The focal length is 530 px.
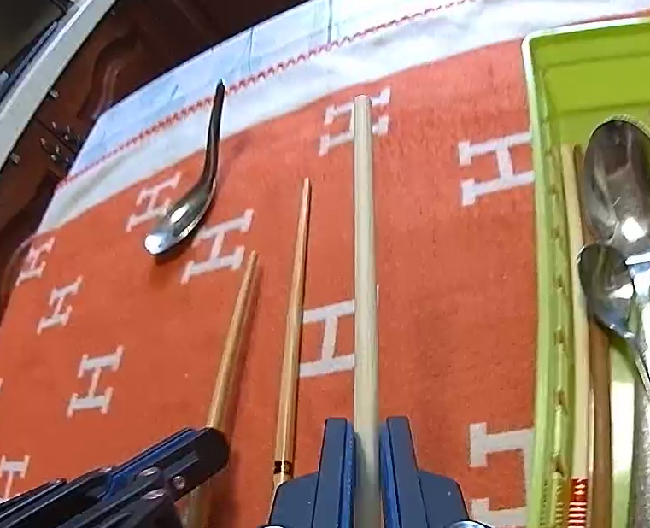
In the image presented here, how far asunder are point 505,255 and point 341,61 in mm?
223

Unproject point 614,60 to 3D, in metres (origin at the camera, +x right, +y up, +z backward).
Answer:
(0.133, 0.099, -0.208)

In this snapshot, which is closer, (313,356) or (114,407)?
(313,356)

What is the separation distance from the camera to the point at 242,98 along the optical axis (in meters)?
0.414

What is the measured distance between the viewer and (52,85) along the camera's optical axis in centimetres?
65.0

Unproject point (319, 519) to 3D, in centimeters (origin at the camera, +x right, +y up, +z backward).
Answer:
(-0.1, -4.4, -8.4)

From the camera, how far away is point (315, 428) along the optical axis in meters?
0.214

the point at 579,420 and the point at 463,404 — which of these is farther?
the point at 463,404

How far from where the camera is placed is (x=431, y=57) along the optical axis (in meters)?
0.320

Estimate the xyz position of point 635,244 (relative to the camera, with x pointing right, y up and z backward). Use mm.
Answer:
(115, 9, -171)

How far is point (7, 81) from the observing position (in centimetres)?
70.4

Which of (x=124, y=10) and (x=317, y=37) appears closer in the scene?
(x=317, y=37)

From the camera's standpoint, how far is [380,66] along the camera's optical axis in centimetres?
34.2

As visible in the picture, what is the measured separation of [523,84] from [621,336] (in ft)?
0.533

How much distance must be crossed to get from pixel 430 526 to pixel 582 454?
9.3cm

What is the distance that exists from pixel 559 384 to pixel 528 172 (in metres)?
0.124

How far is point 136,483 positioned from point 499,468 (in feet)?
0.403

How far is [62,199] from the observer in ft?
1.673

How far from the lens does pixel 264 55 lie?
0.451 metres

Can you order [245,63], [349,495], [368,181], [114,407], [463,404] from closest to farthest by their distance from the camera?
[349,495] → [368,181] → [463,404] → [114,407] → [245,63]

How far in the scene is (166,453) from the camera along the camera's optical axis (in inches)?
7.47

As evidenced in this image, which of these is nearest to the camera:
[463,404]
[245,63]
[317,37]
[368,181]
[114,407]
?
[368,181]

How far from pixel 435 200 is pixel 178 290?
0.162 meters
